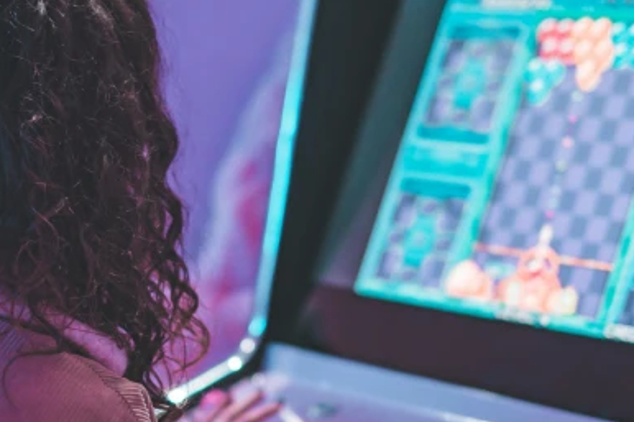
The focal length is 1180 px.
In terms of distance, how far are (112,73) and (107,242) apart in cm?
15

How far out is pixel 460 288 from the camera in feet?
5.13

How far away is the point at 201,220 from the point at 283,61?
1.21 ft

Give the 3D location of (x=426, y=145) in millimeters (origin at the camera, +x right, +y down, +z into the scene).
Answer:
(153, -92, 1646)

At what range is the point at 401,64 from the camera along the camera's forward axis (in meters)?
1.70

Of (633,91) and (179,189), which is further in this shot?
(179,189)

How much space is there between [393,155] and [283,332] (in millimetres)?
302

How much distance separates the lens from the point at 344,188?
5.62 ft

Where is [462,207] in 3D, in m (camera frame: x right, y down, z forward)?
(0.20, 0.00, 1.60)

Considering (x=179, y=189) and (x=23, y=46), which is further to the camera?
(x=179, y=189)

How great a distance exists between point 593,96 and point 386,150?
0.31 m

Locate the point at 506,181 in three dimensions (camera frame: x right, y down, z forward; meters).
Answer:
(0.26, -0.04, 1.58)

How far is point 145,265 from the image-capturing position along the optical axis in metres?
1.07

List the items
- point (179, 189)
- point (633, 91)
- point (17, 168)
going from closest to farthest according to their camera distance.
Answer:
point (17, 168), point (633, 91), point (179, 189)

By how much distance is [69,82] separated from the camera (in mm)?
968

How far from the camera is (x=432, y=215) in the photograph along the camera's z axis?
5.32 feet

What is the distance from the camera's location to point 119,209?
1008mm

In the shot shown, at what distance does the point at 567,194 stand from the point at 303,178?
0.39 m

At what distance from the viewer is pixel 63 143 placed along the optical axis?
0.95 metres

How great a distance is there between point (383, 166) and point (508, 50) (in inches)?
9.5

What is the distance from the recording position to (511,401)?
1476mm

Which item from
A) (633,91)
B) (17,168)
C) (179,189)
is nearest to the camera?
(17,168)

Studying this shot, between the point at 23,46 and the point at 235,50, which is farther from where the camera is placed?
the point at 235,50
